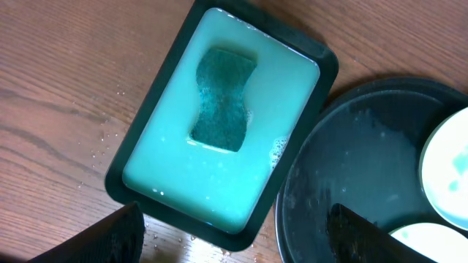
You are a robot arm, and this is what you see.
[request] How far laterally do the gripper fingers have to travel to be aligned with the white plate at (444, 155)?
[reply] Looks like 0.30 m to the right.
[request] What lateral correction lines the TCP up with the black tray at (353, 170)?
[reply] Should be 0.16 m to the right.
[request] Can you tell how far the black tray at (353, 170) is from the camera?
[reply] Close to 0.33 m.
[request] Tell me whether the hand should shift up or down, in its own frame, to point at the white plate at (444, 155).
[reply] The gripper should go down.
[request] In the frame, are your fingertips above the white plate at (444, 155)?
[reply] No.
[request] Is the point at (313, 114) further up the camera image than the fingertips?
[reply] Yes.
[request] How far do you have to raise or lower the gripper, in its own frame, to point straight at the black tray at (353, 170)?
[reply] Move the gripper 0.12 m down.
